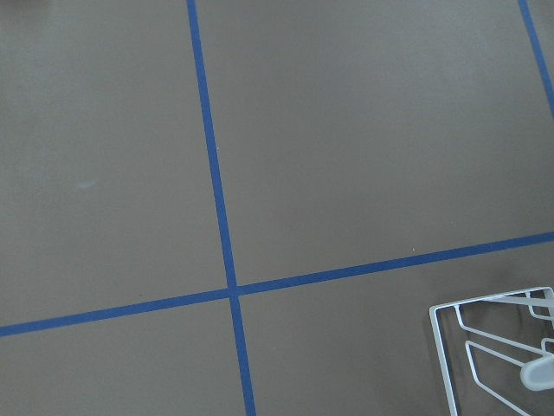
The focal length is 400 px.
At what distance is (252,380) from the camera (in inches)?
16.48

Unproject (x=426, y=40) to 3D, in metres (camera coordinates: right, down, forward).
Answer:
(0.178, -0.202, 0.479)

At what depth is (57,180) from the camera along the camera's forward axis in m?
0.45

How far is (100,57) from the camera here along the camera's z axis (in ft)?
1.55

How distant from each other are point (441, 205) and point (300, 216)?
158mm

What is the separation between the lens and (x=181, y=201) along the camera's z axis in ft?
1.47

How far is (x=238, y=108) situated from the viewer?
0.46m

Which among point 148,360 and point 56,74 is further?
point 56,74

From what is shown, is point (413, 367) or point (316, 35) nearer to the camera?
point (413, 367)

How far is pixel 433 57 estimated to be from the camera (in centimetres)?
47.6

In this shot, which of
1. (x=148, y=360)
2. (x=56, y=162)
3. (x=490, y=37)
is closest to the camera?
(x=148, y=360)

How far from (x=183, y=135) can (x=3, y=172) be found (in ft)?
0.67

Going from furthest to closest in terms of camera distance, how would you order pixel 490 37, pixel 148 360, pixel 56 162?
pixel 490 37 → pixel 56 162 → pixel 148 360

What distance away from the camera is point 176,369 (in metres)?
0.42

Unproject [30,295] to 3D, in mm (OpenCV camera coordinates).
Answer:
(-264, 91, 429)

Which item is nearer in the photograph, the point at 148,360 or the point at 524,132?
the point at 148,360

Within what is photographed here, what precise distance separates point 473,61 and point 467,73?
1.7 centimetres

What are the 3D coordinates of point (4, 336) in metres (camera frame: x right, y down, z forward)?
(-0.288, 0.134, 0.423)

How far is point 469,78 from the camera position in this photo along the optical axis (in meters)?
0.47

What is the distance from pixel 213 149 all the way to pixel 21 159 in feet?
0.71

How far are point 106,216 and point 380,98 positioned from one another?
33.8cm

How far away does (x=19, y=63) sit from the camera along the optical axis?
1.539 feet

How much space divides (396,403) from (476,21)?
1.474 ft
